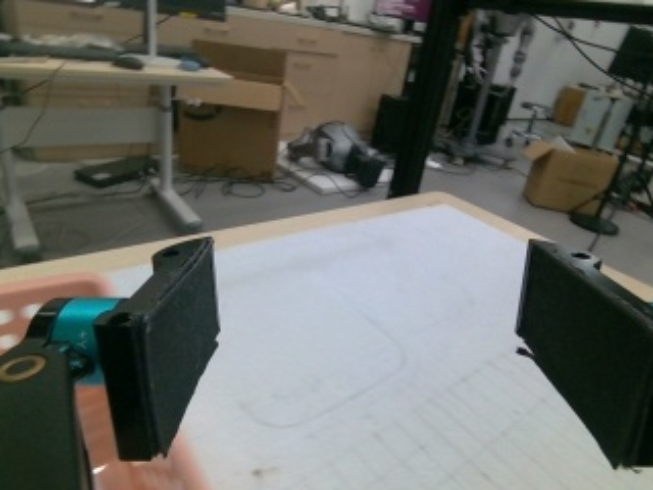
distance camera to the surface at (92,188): 2.0 m
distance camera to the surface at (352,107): 3.3 m
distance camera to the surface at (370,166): 2.5 m
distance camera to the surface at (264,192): 2.3 m
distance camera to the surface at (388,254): 0.5 m
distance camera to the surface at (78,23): 2.0 m
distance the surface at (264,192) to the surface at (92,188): 0.8 m
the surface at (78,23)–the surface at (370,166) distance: 1.6 m
